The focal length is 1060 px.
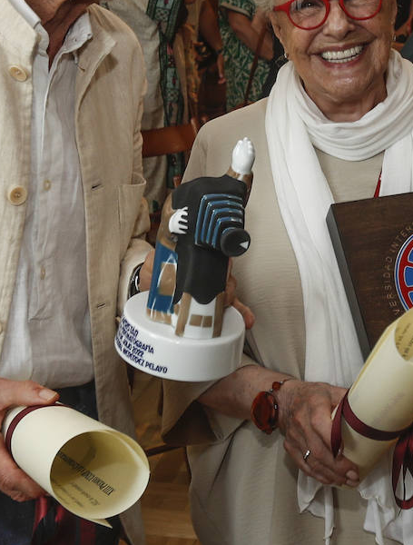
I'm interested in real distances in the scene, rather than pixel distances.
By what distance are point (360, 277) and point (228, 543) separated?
1.66 ft

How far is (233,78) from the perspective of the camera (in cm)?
493

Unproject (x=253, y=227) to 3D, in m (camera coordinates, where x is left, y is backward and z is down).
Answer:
(-0.07, -1.67, -0.07)

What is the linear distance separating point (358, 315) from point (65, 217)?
431 mm

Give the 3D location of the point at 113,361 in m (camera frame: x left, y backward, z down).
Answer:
(0.12, -1.42, 0.12)

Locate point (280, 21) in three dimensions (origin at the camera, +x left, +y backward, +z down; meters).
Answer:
(-0.12, -1.73, -0.41)

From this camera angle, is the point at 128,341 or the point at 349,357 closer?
the point at 128,341

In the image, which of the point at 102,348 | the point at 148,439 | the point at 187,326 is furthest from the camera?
the point at 148,439

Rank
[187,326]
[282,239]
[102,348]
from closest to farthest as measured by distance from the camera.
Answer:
1. [187,326]
2. [102,348]
3. [282,239]

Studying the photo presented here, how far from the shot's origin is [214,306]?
118 cm

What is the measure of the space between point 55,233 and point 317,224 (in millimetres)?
446

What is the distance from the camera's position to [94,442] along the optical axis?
1092 millimetres

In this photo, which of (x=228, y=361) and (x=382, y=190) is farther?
(x=382, y=190)

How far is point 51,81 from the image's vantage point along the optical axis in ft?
4.41

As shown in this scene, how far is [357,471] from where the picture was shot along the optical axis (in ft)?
4.67

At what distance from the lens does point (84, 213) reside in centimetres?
137

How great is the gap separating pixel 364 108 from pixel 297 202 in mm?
202

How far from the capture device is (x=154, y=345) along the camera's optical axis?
1.15m

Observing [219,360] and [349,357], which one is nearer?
[219,360]

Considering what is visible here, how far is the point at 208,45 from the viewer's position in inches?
212

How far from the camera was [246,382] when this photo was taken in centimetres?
159

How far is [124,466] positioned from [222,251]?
24cm

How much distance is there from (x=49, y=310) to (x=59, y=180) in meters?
0.17
